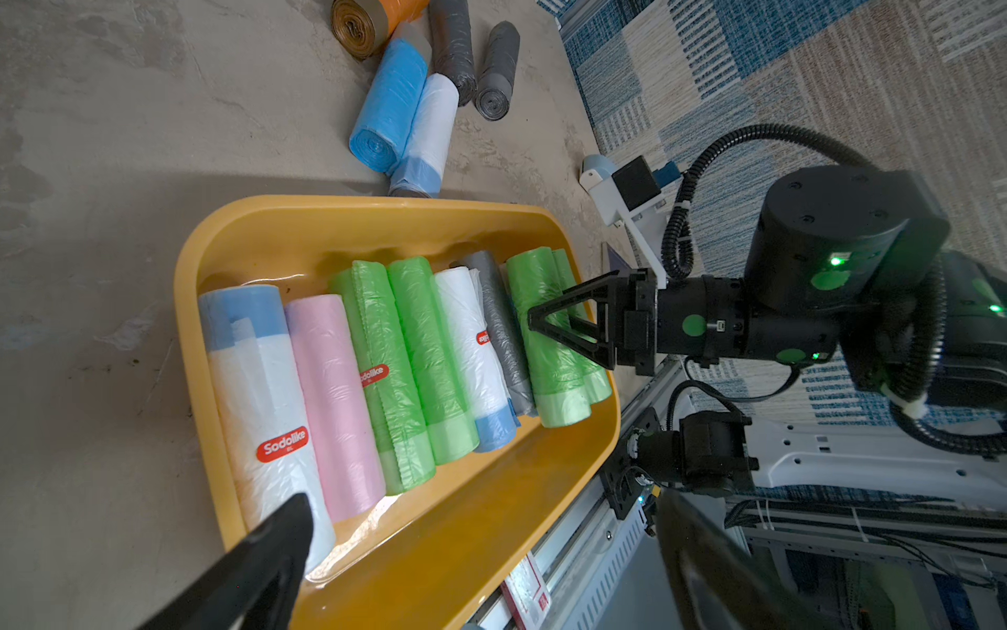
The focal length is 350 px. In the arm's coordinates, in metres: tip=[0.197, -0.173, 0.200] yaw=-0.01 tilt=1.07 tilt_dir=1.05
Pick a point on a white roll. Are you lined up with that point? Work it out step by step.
White roll: pixel (480, 368)
Going straight down, the gripper lands at: (310, 485)
Offset right in the picture ~ 0.119 m
Offset up in the picture ~ 0.078 m
Picture right, in the arm's axes = (cos(yaw), sin(yaw)) = (cos(-0.01), sin(-0.01)) = (1.000, -0.010)
Picture up, in the arm's axes = (-sin(yaw), cos(yaw)) = (0.010, 1.000)
Move = offset right * picture right + offset up * picture up = 0.119 * (1.000, -0.010) + 0.078 * (0.010, 1.000) = (0.120, 0.077) m
Target = tip + move = (0.197, -0.173) + (0.120, 0.077) = (0.317, -0.096) m
Length of the move = sqrt(0.120**2 + 0.077**2) = 0.143 m
Lined up (within 0.02 m)? 0.143 >= 0.02, so no
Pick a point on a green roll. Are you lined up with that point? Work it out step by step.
Green roll: pixel (452, 431)
Going straight down, the gripper lands at: (310, 485)
Offset right in the picture ~ 0.095 m
Offset up in the picture ~ 0.031 m
Picture right, in the arm's axes = (cos(yaw), sin(yaw)) = (cos(-0.01), sin(-0.01)) = (1.000, -0.010)
Picture up, in the arm's axes = (-sin(yaw), cos(yaw)) = (0.010, 1.000)
Move = offset right * picture right + offset up * picture up = 0.095 * (1.000, -0.010) + 0.031 * (0.010, 1.000) = (0.095, 0.030) m
Target = tip + move = (0.197, -0.173) + (0.095, 0.030) = (0.292, -0.143) m
Length of the move = sqrt(0.095**2 + 0.030**2) = 0.100 m
Lined up (within 0.02 m)? 0.100 >= 0.02, so no
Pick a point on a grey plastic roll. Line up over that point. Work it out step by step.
Grey plastic roll: pixel (501, 322)
Going straight down, the gripper lands at: (310, 485)
Offset right in the picture ~ 0.144 m
Offset up in the picture ~ 0.123 m
Picture right, in the arm's axes = (cos(yaw), sin(yaw)) = (cos(-0.01), sin(-0.01)) = (1.000, -0.010)
Picture up, in the arm's axes = (-sin(yaw), cos(yaw)) = (0.010, 1.000)
Move = offset right * picture right + offset up * picture up = 0.144 * (1.000, -0.010) + 0.123 * (0.010, 1.000) = (0.145, 0.122) m
Target = tip + move = (0.197, -0.173) + (0.145, 0.122) = (0.342, -0.051) m
Length of the move = sqrt(0.145**2 + 0.122**2) = 0.189 m
Lined up before the move (within 0.02 m)? 0.189 >= 0.02, so no
